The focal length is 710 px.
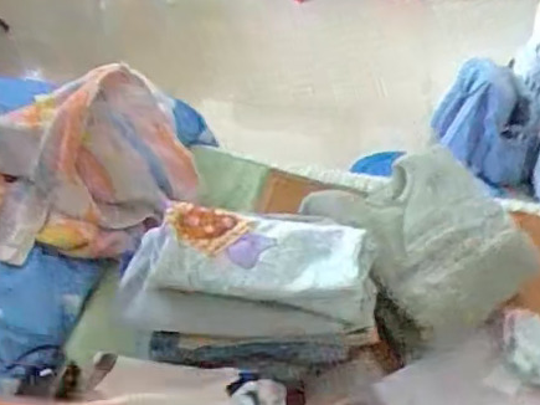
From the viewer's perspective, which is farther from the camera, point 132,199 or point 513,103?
point 513,103

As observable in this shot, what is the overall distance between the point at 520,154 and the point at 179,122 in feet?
3.26

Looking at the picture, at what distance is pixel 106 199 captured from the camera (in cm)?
106.2

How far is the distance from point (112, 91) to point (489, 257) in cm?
59.8

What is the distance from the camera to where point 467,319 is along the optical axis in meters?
0.96

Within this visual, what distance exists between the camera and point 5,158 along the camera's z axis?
1.11 m

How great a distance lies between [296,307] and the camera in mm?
824

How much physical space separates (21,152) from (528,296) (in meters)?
0.86

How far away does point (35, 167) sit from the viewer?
1.10 metres

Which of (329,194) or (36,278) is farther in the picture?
(329,194)

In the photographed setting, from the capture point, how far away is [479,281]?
0.96m

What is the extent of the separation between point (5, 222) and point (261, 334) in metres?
0.47

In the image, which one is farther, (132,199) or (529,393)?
(132,199)

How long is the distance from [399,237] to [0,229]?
1.927 ft

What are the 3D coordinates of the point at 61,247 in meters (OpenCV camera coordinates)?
(-0.303, 0.066, 1.033)

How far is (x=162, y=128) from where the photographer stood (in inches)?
44.05

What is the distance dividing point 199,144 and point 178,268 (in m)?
0.52

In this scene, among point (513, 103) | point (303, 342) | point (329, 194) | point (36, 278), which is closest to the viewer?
point (303, 342)

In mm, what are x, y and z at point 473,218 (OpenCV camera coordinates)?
(299, 23, 1031)

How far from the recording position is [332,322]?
0.83 metres

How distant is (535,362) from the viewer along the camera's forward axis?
3.091 ft

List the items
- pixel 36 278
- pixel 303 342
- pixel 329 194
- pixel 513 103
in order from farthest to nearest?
1. pixel 513 103
2. pixel 329 194
3. pixel 36 278
4. pixel 303 342

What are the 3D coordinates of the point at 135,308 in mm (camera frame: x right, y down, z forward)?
(-151, 119, 798)
